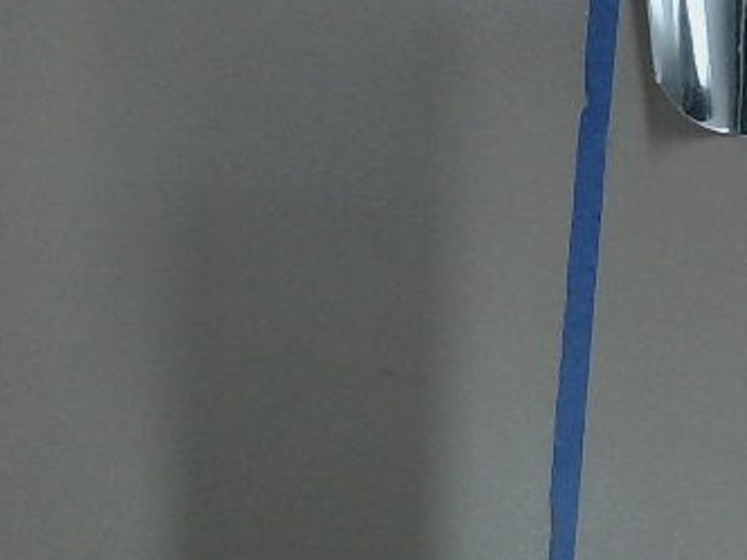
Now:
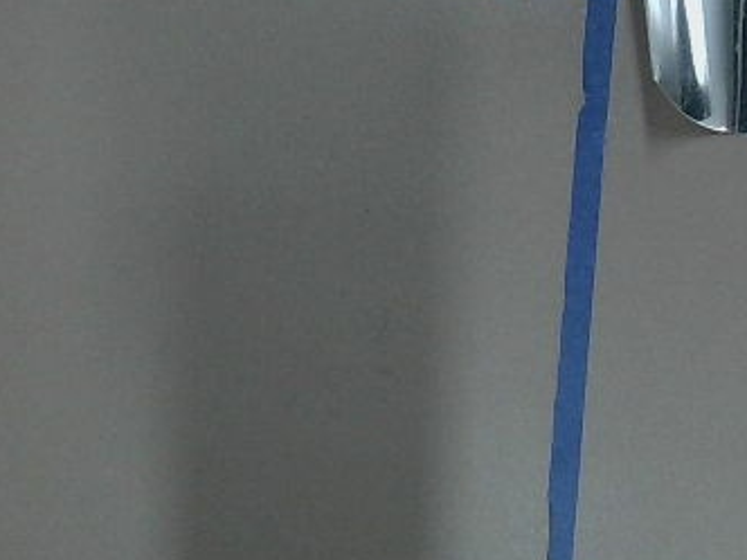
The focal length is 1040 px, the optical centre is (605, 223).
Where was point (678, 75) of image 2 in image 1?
[680, 76]
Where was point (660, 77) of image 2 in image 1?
[662, 78]
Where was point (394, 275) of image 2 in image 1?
[396, 276]
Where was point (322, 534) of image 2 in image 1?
[324, 535]
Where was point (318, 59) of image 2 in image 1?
[320, 60]
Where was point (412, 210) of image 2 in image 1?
[414, 211]
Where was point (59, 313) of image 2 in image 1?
[61, 314]
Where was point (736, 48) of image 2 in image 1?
[738, 49]
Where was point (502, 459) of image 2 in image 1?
[504, 460]
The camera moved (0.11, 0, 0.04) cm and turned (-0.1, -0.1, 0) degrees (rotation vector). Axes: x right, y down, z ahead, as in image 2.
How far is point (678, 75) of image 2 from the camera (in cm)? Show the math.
In image 1: (680, 76)
Lens distortion: small
With the camera's turn undone = (680, 76) rotated by (0.1, 0.1, 0) degrees = (682, 74)
Shift in x = 682 - 678 = 4 px, too small to triangulate
Depth: about 33.4 cm
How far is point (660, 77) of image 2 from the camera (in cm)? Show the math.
In image 1: (662, 78)
Lens distortion: small
With the camera's turn undone = (662, 78) rotated by (0.1, 0.1, 0) degrees = (664, 76)
Shift in x = 664 - 660 = 4 px, too small to triangulate
Depth: about 33.6 cm
